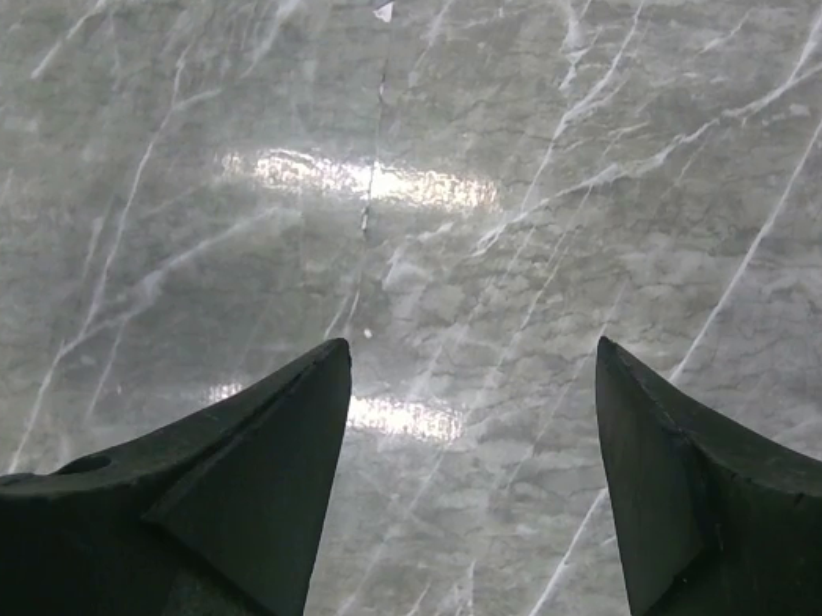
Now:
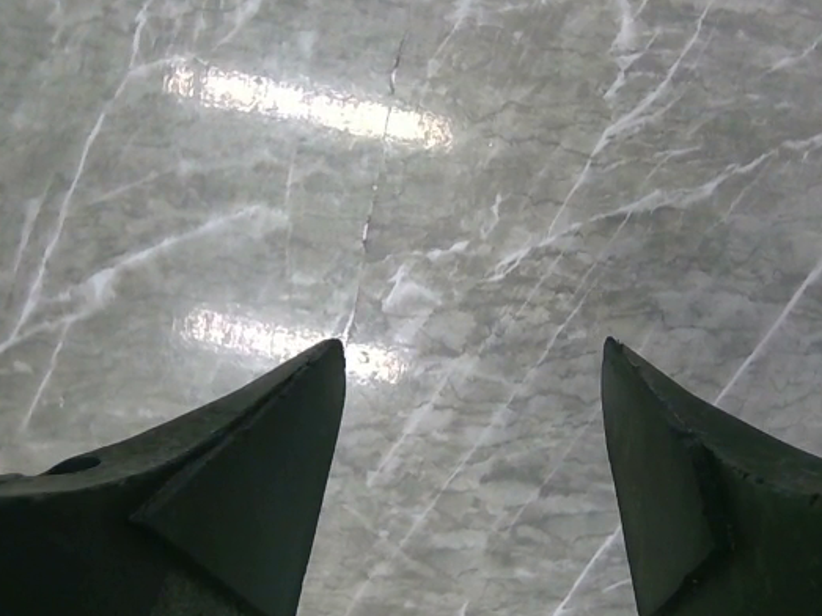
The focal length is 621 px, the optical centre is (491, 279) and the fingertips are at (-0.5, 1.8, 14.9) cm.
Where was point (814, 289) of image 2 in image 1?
[769, 241]
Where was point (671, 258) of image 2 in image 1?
[633, 223]
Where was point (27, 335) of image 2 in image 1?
[92, 333]
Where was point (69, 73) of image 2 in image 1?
[126, 113]
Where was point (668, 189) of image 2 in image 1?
[623, 162]
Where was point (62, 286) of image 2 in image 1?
[119, 289]
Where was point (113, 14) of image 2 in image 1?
[159, 64]
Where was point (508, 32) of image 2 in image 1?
[473, 43]
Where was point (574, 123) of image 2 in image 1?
[535, 113]
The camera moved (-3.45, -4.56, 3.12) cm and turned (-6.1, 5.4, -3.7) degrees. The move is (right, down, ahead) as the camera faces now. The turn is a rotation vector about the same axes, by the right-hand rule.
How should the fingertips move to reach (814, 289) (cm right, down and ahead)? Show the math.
In image 1: (769, 241)
Lens distortion: small
With the camera's turn undone = (769, 241) rotated by (6.1, -5.4, 3.7) degrees = (708, 192)
Shift in x = 708 - 814 = -106 px
Pixels from centre = 708 - 491 = 217 px
Depth = (focal length * move right - pixels from centre * move ahead) / shift = (621 * (-3.45) - 217 * 3.12) / (-106) = (-2142.45 - 677.04) / (-106) = -2819.49 / (-106) = 26.6 cm
Right of the camera ≈ 14.0 cm
Down from the camera ≈ 0.4 cm
From the fingertips = (right, down, depth) - fingertips = (14.0, 0.4, 26.6) - (-0.5, 1.8, 14.9) = (14.5, -1.4, 11.7) cm
Would closing now pinch that exact spot? no
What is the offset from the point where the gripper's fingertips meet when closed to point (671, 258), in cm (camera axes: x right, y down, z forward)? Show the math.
In image 1: (633, 223)
Lens distortion: small
With the camera's turn undone = (633, 223) rotated by (6.1, -5.4, 3.7) degrees = (580, 164)
Shift in y = 164 - 258 = -94 px
Pixels from centre = 164 - 279 = -115 px
Depth = (focal length * move down - pixels from centre * move ahead) / shift = (621 * (-4.56) - (-115) * 3.12) / (-94) = (-2831.76 - (-358.8)) / (-94) = -2472.96 / (-94) = 26.3 cm
Right of the camera = (x - centre x) * depth / focal length = (671 - 491) * 26.3 / 621 = 7.6 cm
Down from the camera = (y - centre y) * depth / focal length = (258 - 279) * 26.3 / 621 = -0.9 cm
From the fingertips = (right, down, depth) - fingertips = (7.6, -0.9, 26.3) - (-0.5, 1.8, 14.9) = (8.1, -2.7, 11.4) cm
Would closing now pinch that exact spot? no
